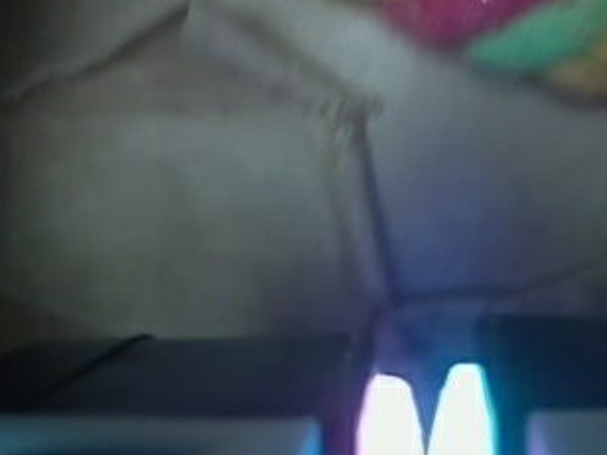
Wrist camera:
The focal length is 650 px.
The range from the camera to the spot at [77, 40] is 3.9 inches.
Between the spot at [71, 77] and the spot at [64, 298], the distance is 1.4 inches.
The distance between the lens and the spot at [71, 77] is 3.9 inches.
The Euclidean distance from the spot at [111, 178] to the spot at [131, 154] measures 0.2 inches.
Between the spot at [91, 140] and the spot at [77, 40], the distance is 0.6 inches.
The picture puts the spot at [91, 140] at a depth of 4.0 inches.
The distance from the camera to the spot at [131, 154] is 4.0 inches.
